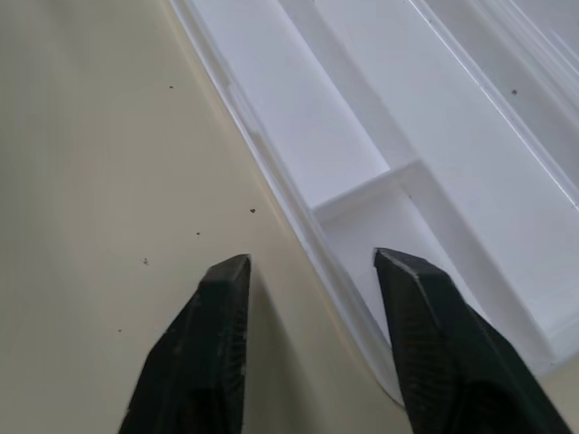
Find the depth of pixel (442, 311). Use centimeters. 6.8 centimeters
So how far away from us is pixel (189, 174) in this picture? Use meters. 0.121 meters
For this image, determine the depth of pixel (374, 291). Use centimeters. 11.0 centimeters
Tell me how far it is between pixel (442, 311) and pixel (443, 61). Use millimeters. 99 millimeters
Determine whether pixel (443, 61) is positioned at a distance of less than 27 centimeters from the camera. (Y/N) Y
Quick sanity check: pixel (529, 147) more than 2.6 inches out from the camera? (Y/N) Y
